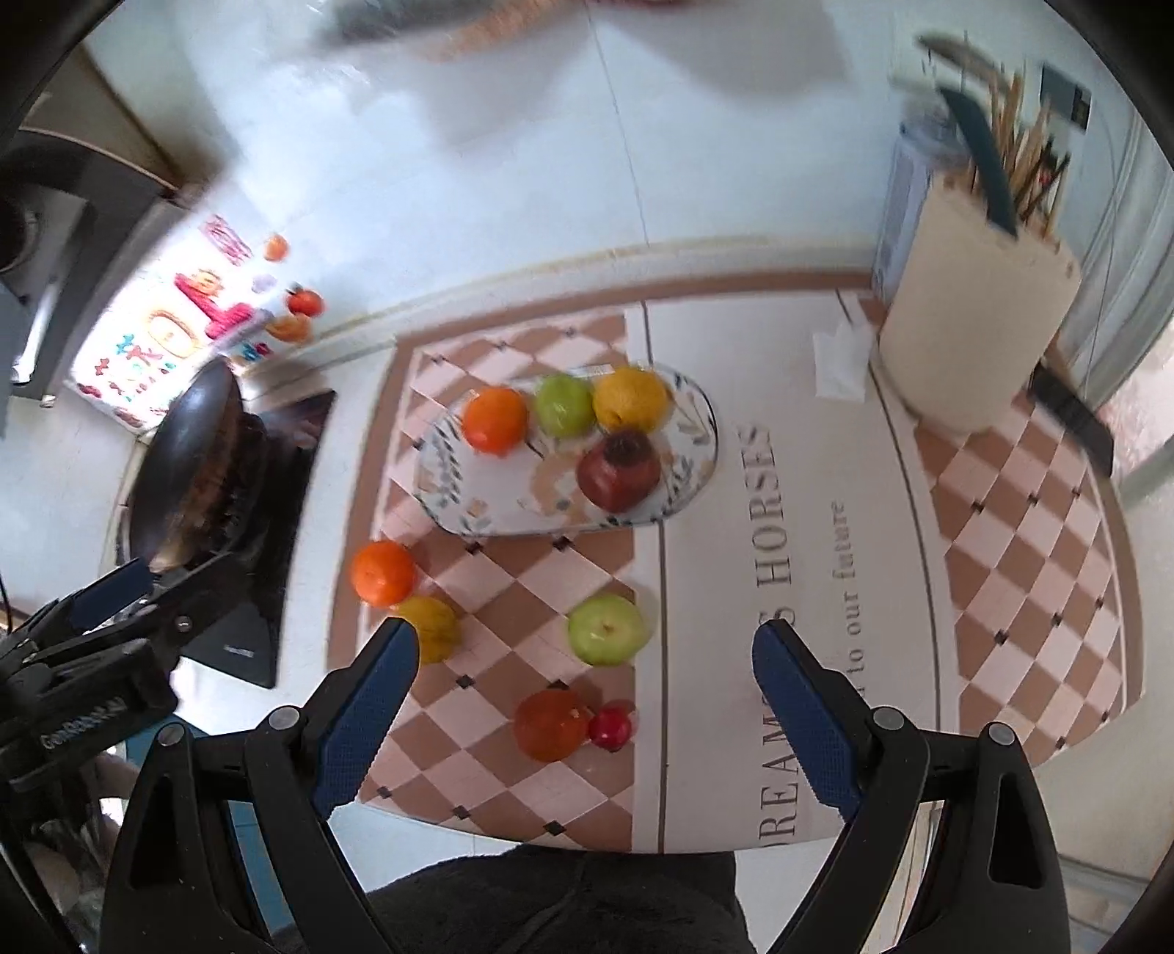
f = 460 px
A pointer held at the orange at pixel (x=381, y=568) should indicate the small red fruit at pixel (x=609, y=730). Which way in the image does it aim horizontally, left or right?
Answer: right
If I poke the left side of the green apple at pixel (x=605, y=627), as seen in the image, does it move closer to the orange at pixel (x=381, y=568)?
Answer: no
